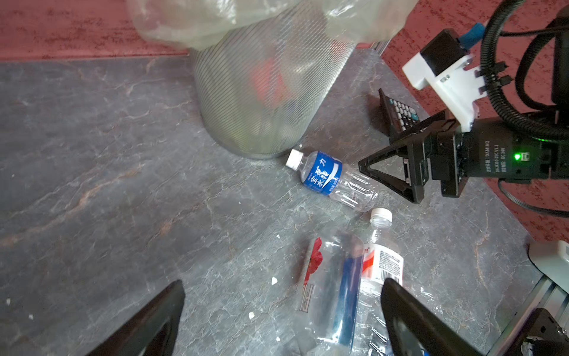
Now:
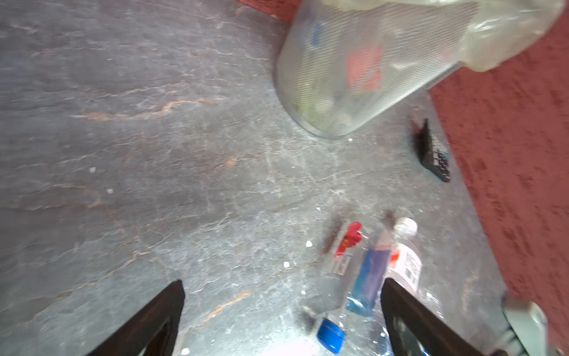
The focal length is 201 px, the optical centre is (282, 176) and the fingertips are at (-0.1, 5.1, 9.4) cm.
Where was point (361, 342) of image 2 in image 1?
out of view
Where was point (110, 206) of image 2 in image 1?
[33, 333]
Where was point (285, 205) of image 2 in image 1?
[238, 249]
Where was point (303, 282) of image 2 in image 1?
[275, 328]
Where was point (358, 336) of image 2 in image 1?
out of view
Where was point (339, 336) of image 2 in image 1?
out of view
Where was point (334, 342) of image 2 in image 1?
out of view
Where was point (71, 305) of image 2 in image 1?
out of view
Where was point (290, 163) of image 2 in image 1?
[236, 200]
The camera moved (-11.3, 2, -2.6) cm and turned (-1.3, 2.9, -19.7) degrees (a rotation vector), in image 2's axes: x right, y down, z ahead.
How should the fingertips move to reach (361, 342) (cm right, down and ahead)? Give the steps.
In image 1: out of view, so can't triangulate
Depth by eye ≈ 26.9 cm
Right of the camera ≈ 10.6 cm
Down from the camera ≈ 20.8 cm
Offset = (right, down, depth) − fingertips = (10.6, 20.8, 26.9) − (-0.1, 5.1, 9.4) = (10.7, 15.7, 17.5) cm
Between the fingers? no
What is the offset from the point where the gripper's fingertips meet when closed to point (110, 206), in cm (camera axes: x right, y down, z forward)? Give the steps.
In image 1: (33, 333)
Lens distortion: small
With the camera's turn undone = (33, 333) rotated by (1.3, -2.9, 19.7) degrees = (-32, 237)
Parallax in x = -32 − 110 = -142 px
Pixels from centre = -32 − 282 = -314 px
Depth = (focal length × move right − pixels from centre × move ahead) ÷ parallax = (201 × (-11.3) − (-314) × (-2.6)) ÷ (-142) = (-2271.3 − 816.4) ÷ (-142) = -3087.7 ÷ (-142) = 21.7 cm
Right of the camera ≈ -18.7 cm
Down from the camera ≈ 3.0 cm
Offset = (right, down, depth) − fingertips = (-18.7, 3.0, 21.7) − (-0.1, 5.1, 9.4) = (-18.6, -2.1, 12.3) cm
Between the fingers? no
